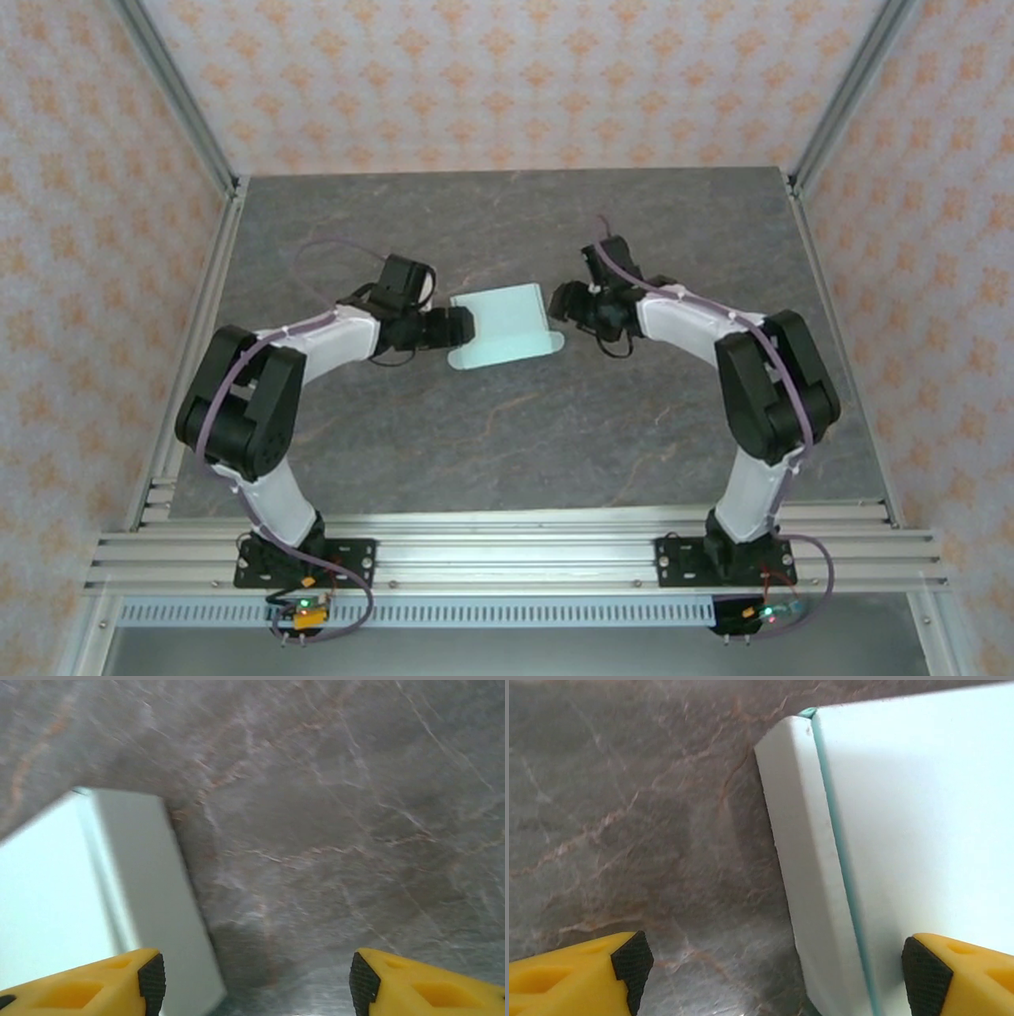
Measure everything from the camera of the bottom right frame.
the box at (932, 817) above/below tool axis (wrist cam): 3.0 cm up.
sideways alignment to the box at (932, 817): 5.0 cm right.
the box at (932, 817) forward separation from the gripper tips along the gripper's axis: 2.5 cm.
